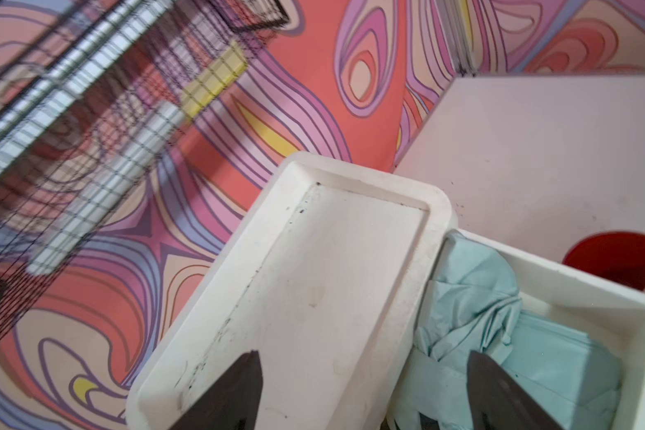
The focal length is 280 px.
Along the tool's pointing axis, how far past the tip is the red cup at <632, 261>? Answer: 0.157 m
On which side, left or right, of the fingers is the red cup at <632, 261>? Answer: right
